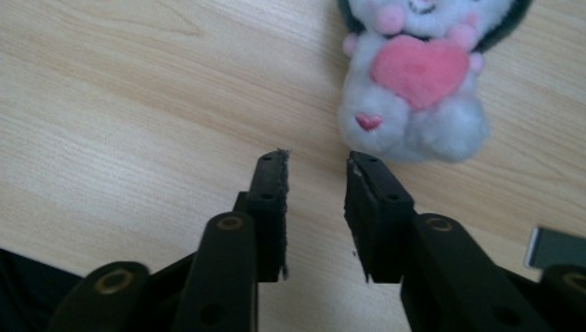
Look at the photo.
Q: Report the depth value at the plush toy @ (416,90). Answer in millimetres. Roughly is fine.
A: ~98 millimeters
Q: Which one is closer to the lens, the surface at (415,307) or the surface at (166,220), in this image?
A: the surface at (415,307)
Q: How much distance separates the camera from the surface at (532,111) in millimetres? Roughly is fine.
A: ~150 millimeters
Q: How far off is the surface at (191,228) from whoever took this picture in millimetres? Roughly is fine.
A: ~149 millimeters
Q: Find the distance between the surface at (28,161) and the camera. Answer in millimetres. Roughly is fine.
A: ~147 millimeters
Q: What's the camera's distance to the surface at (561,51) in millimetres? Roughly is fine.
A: ~149 millimeters
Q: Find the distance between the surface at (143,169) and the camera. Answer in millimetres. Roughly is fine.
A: ~148 millimeters
